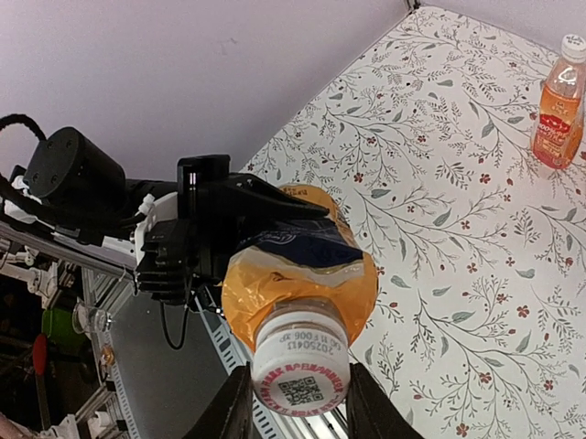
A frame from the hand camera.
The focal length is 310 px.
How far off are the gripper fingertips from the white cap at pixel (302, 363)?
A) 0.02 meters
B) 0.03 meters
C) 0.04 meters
A) 0.02 meters

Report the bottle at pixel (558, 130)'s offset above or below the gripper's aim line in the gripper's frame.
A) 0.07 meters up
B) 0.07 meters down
A) 0.07 meters up

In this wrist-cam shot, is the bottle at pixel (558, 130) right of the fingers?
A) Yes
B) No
A) Yes

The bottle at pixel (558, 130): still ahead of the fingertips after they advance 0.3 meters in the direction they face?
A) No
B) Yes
A) No

